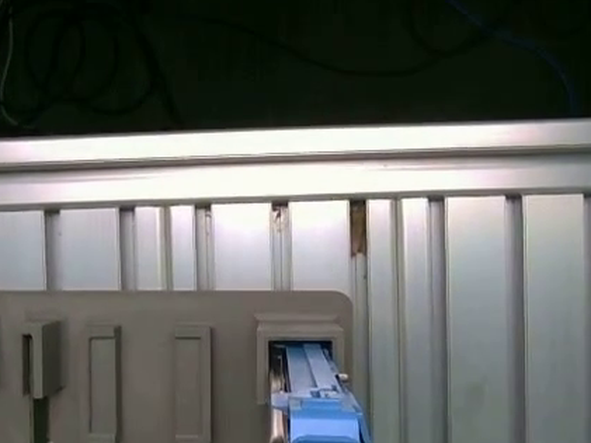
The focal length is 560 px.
Subtracting the depth of the point at (263, 408) from that of the point at (173, 66) gives 846 mm.
Subtracting the depth of the point at (313, 414) from that of the point at (139, 293) gives 132 mm.
Subtracting the depth of the point at (520, 380) from that of the point at (263, 16) gives 835 mm.
The 3D distance between the point at (263, 16) and the point at (139, 293) comes to 953 mm.
A straight line from the point at (313, 414) to the point at (173, 66) would be 1067 mm long.
The camera sees the point at (529, 80) at a depth of 1129 mm.
